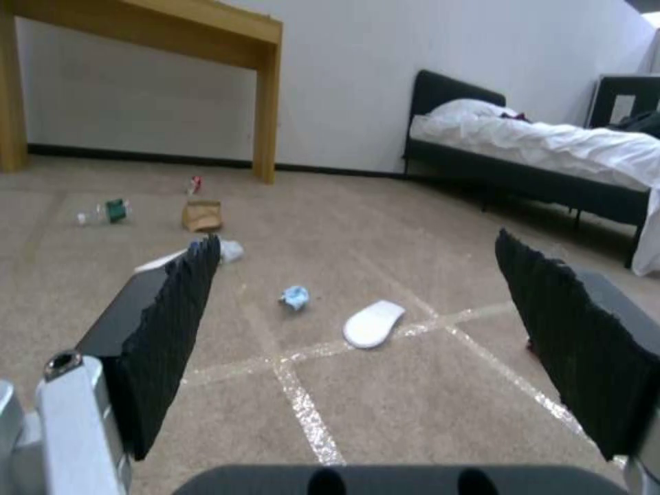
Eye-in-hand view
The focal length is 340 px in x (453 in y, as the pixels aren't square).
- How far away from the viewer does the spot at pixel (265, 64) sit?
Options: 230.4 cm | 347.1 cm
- 230.4 cm
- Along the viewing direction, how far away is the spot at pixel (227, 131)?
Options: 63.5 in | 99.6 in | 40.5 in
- 99.6 in
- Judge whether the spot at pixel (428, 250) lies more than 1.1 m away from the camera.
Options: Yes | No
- Yes
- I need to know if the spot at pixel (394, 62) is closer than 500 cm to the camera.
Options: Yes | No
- Yes
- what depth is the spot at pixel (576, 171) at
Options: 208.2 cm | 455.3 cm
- 208.2 cm
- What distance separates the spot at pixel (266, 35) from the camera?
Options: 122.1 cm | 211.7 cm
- 211.7 cm
